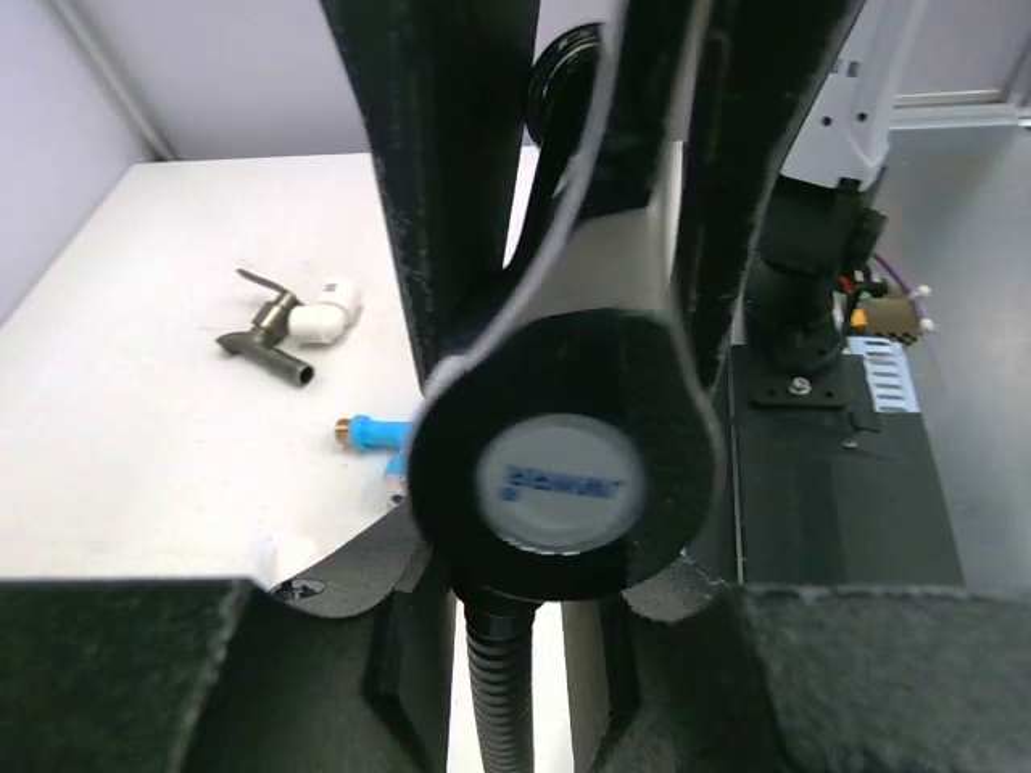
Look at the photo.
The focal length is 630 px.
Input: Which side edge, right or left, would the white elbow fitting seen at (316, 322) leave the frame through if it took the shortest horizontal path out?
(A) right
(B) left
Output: B
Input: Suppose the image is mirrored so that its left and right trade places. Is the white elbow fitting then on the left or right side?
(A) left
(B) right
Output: B
